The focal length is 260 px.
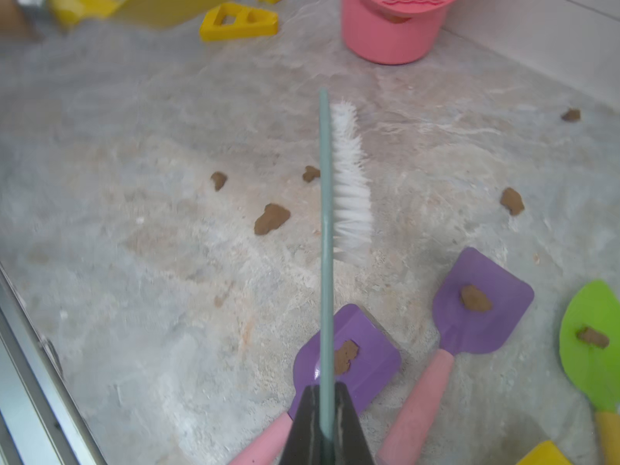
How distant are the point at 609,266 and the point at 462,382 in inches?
8.37

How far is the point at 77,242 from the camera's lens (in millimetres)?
304

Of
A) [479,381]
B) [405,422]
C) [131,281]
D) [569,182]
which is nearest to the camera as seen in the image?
[405,422]

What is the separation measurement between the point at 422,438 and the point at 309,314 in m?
0.130

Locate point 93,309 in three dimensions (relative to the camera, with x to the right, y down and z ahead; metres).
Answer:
(-0.214, 0.072, 0.267)

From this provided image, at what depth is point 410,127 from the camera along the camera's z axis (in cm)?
36.8

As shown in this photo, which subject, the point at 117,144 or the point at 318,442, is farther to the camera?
the point at 117,144

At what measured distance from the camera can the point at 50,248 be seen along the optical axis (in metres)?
0.302

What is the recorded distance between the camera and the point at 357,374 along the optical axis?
0.220 meters

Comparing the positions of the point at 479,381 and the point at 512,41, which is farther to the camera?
the point at 512,41

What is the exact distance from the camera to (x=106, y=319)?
0.261 m

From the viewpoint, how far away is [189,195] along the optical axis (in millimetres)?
328

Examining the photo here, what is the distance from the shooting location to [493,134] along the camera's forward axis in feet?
1.172

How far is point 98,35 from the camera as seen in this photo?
50.5cm

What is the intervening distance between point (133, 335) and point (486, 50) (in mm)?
640

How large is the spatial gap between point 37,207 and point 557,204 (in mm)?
623

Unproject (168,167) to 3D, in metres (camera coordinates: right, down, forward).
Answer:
(-0.181, -0.077, 0.351)
